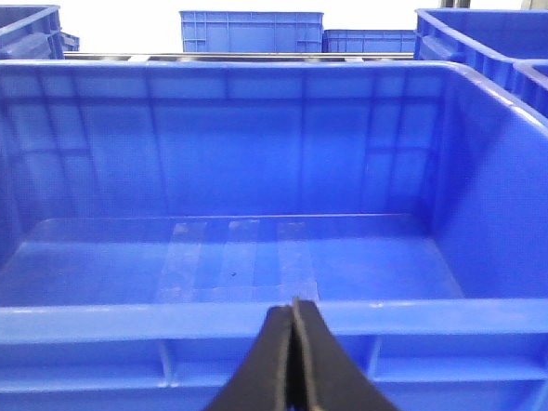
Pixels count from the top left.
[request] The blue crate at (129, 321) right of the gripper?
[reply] no
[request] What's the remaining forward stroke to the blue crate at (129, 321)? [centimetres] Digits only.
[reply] 2.8
